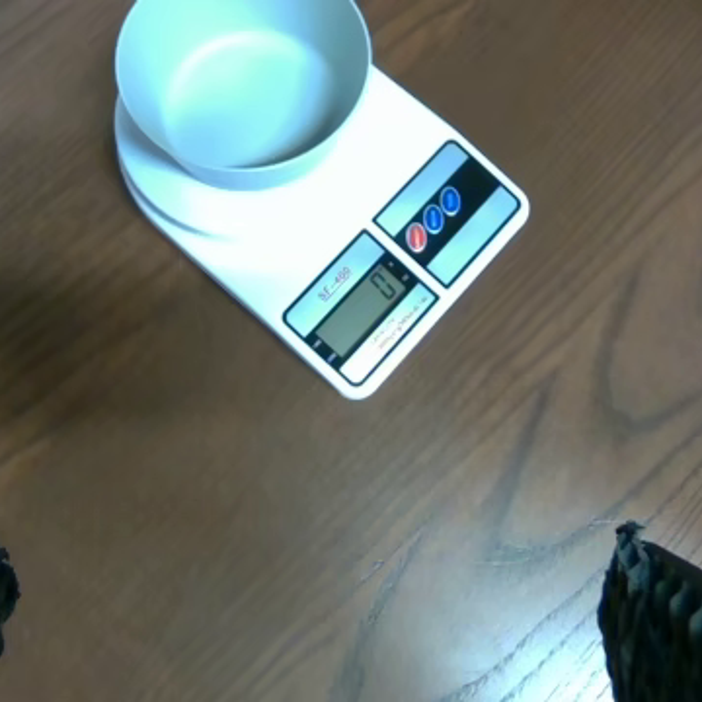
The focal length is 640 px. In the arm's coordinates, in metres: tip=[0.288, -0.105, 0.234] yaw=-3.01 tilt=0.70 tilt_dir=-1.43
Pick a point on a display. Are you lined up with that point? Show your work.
Display: at (377, 293)
Where the gripper would land if it went straight down: (314, 529)
Error right in the image ~ 0.033 m
Error up in the image ~ 0.123 m
Image right, in the arm's axes = (cos(yaw), sin(yaw)) = (cos(-3.01), sin(-3.01)) = (-0.991, -0.131)
Image up, in the arm's axes = (-sin(yaw), cos(yaw)) = (0.131, -0.991)
Move = error right * image right + error up * image up = 0.033 * (-0.991, -0.131) + 0.123 * (0.131, -0.991) = (-0.017, -0.126) m
Goal = tip + move = (0.288, -0.105) + (-0.017, -0.126) = (0.271, -0.231) m
Length of the move = sqrt((-0.017)**2 + (-0.126)**2) = 0.127 m
Lined up (within 0.02 m)? 0.127 >= 0.02, so no
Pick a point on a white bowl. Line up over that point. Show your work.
White bowl: at (242, 71)
Where the gripper would land if it went straight down: (314, 529)
Error right in the image ~ -0.040 m
Error up in the image ~ 0.240 m
Image right, in the arm's axes = (cos(yaw), sin(yaw)) = (cos(-3.01), sin(-3.01)) = (-0.991, -0.131)
Image up, in the arm's axes = (-sin(yaw), cos(yaw)) = (0.131, -0.991)
Move = error right * image right + error up * image up = -0.040 * (-0.991, -0.131) + 0.240 * (0.131, -0.991) = (0.071, -0.233) m
Goal = tip + move = (0.288, -0.105) + (0.071, -0.233) = (0.359, -0.338) m
Length of the move = sqrt(0.071**2 + (-0.233)**2) = 0.244 m
Lined up before moving (within 0.02 m)? 0.244 >= 0.02, so no
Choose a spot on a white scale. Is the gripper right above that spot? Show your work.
White scale: at (348, 252)
Where the gripper would land if it went straight down: (314, 529)
Error right in the image ~ 0.018 m
Error up in the image ~ 0.144 m
Image right, in the arm's axes = (cos(yaw), sin(yaw)) = (cos(-3.01), sin(-3.01)) = (-0.991, -0.131)
Image up, in the arm's axes = (-sin(yaw), cos(yaw)) = (0.131, -0.991)
Move = error right * image right + error up * image up = 0.018 * (-0.991, -0.131) + 0.144 * (0.131, -0.991) = (0.001, -0.145) m
Goal = tip + move = (0.288, -0.105) + (0.001, -0.145) = (0.289, -0.250) m
Length of the move = sqrt(0.001**2 + (-0.145)**2) = 0.145 m
Lined up (within 0.02 m)? 0.145 >= 0.02, so no
